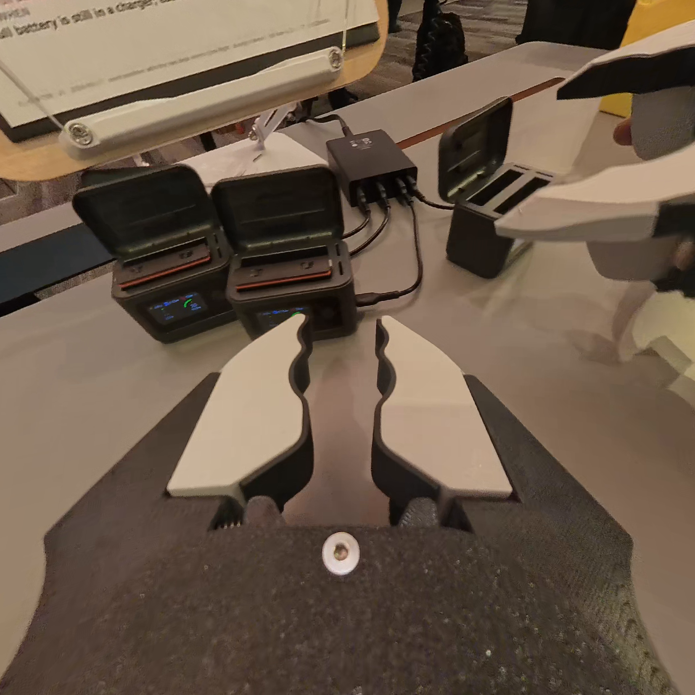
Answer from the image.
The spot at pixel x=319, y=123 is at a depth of 43.7 cm.
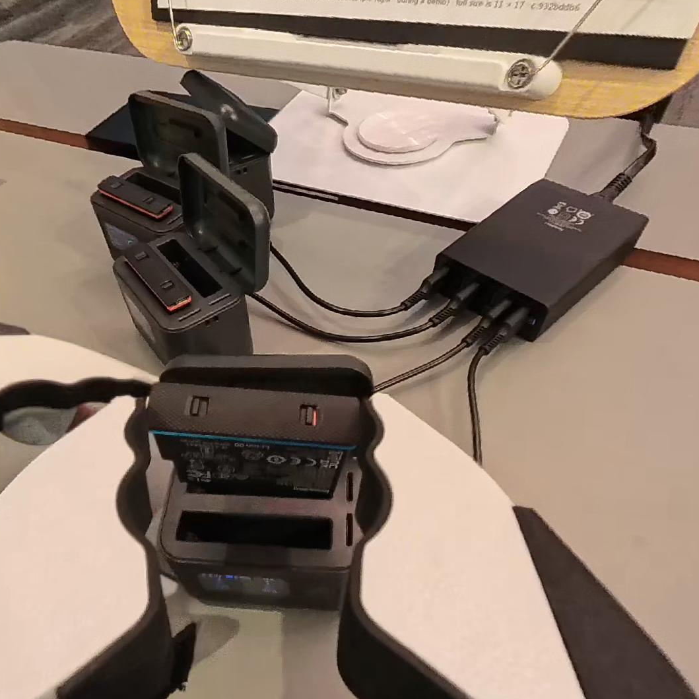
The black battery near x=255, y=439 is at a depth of 13.4 cm.
